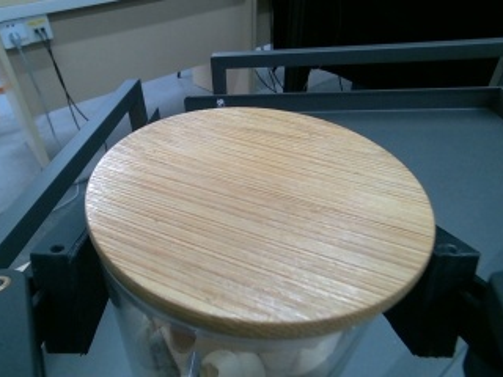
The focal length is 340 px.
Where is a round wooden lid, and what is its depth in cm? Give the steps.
Location: (260, 215)
Endpoints: (88, 223), (434, 223)
Apparent size = 434 − 88 = 346 px
Real size ≈ 6.7 cm
Depth = focal length × real size / apparent size = 340 × 6.7 / 346 = 6.6 cm
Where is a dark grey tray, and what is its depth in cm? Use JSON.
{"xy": [467, 157], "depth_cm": 22.2}
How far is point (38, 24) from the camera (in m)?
1.257
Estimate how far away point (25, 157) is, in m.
1.844
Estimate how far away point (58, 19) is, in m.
1.291
